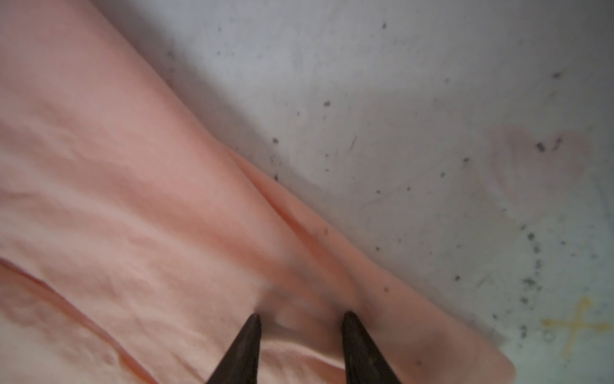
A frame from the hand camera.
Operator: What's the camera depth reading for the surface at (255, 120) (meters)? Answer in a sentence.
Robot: The surface at (255, 120) appears at a camera distance of 0.082 metres.
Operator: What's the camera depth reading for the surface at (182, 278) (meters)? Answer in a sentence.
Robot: The surface at (182, 278) appears at a camera distance of 0.093 metres.
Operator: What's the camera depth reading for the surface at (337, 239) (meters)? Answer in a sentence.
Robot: The surface at (337, 239) appears at a camera distance of 0.089 metres.
